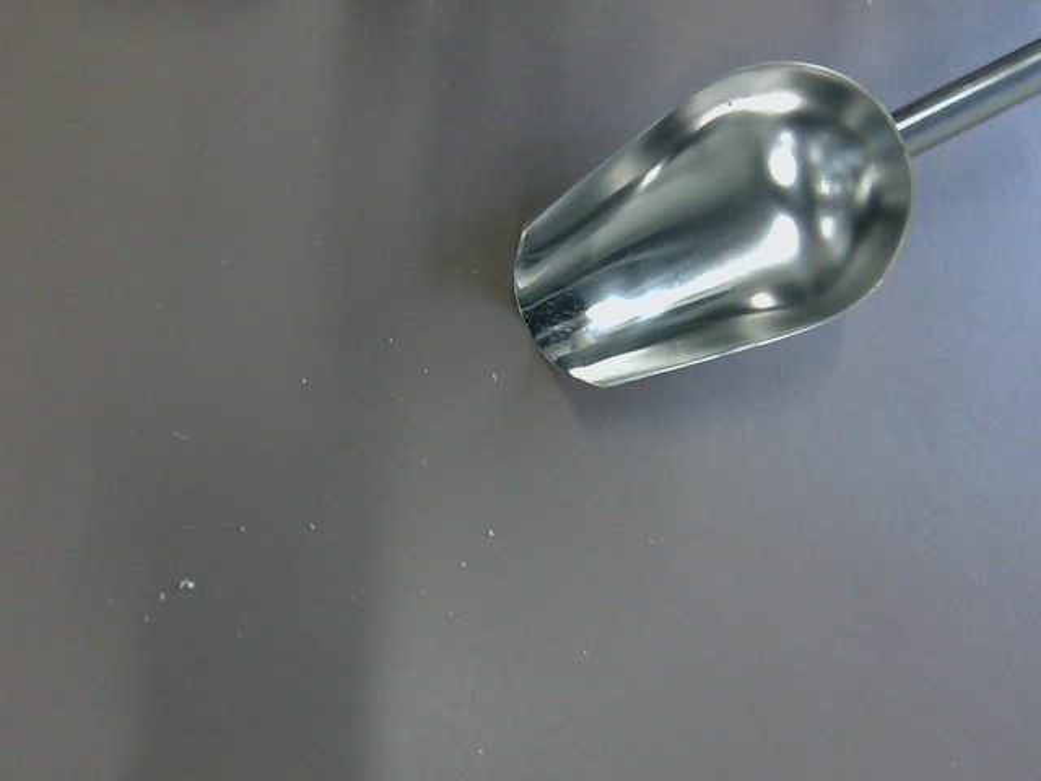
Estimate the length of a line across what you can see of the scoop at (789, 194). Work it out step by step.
True span: about 9.5 cm
Edge pixels: (721, 79), (854, 301)
Span in pixels = sqrt((854 - 721)^2 + (301 - 79)^2) = 259 px
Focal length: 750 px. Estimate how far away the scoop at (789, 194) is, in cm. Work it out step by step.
Depth = focal length * true span / span in pixels = 750 * 9.5 / 259 = 27.5 cm
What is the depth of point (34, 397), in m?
0.289
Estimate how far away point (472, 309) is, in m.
0.302
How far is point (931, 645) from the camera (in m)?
0.313
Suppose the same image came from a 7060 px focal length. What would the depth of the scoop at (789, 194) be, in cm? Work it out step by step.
Depth = focal length * true span / span in pixels = 7060 * 9.5 / 259 = 259.0 cm
